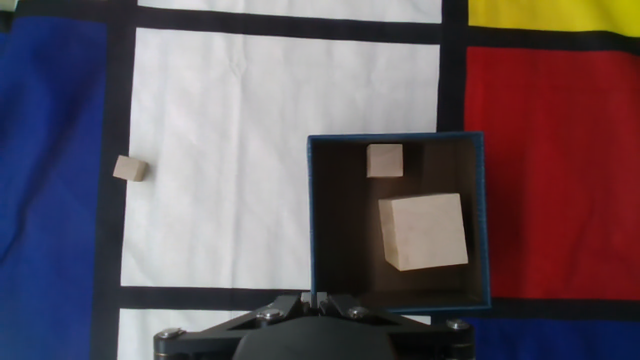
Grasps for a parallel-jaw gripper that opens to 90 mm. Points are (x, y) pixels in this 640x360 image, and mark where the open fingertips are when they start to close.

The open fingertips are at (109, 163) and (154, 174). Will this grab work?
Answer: Yes

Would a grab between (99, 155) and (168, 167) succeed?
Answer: Yes

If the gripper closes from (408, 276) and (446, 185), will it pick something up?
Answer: Yes

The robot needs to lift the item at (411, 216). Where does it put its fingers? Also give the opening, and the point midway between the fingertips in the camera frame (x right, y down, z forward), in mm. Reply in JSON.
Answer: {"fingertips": [[413, 186], [429, 269]], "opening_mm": 75, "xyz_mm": [88, 47, 406]}

